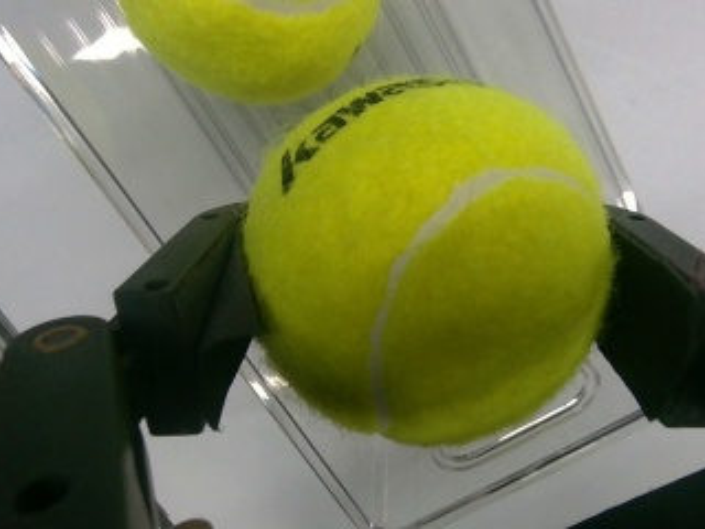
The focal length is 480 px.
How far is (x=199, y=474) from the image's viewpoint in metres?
0.216

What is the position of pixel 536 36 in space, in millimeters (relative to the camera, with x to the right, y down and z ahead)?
(64, -79, 159)

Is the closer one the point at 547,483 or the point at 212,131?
the point at 212,131

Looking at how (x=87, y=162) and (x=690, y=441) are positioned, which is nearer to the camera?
(x=87, y=162)

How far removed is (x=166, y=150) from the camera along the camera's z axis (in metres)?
0.177

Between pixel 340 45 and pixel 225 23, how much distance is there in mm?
27

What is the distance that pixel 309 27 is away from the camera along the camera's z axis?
0.109 meters

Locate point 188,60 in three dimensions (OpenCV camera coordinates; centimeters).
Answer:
(-3.8, -4.8, 11.6)

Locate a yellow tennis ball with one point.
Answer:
[430,258]

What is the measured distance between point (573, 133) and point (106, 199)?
0.173 m

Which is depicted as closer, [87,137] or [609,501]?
[87,137]

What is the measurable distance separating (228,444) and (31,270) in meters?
0.103

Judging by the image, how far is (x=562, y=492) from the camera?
21.1 cm

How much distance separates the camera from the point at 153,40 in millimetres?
116

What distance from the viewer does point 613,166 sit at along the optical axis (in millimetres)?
170

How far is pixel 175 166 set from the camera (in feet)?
0.586

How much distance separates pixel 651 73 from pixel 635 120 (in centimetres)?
1.6

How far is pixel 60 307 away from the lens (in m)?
0.196
